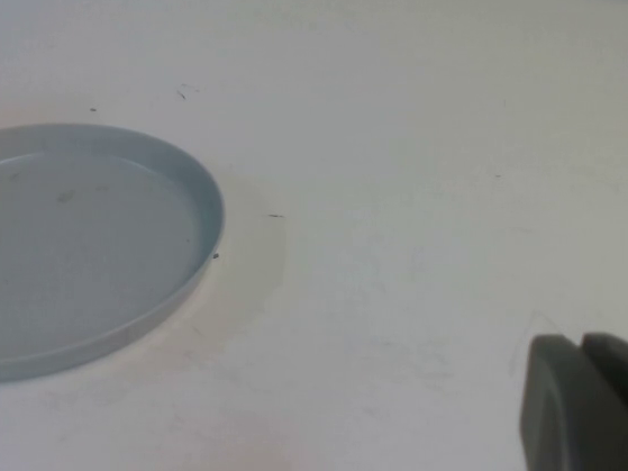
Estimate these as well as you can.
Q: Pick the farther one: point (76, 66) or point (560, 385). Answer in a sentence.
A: That would be point (76, 66).
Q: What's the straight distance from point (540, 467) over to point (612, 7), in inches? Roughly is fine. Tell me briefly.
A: 27 inches
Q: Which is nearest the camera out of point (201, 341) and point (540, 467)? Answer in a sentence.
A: It looks like point (540, 467) is nearer.
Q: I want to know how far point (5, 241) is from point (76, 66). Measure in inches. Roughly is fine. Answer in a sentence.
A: I get 7 inches.
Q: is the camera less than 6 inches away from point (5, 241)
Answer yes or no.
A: No.
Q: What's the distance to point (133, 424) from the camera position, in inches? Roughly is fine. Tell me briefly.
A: 10 inches or so.
